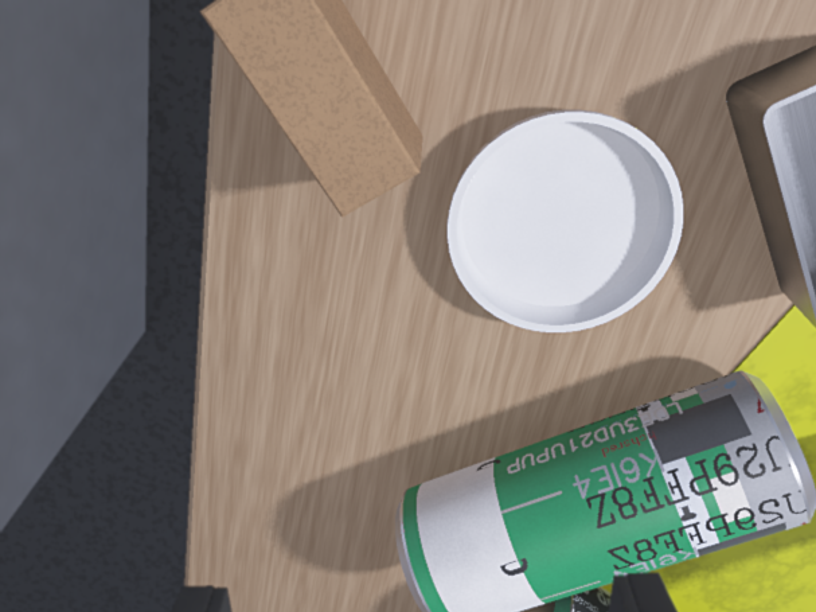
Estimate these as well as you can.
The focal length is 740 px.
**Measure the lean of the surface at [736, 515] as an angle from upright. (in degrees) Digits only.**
86

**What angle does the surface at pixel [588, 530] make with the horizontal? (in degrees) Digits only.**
27

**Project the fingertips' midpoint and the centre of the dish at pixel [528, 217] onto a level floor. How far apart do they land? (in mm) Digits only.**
45

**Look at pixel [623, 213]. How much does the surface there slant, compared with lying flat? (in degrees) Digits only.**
0

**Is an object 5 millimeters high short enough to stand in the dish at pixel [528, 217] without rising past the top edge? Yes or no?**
Yes.

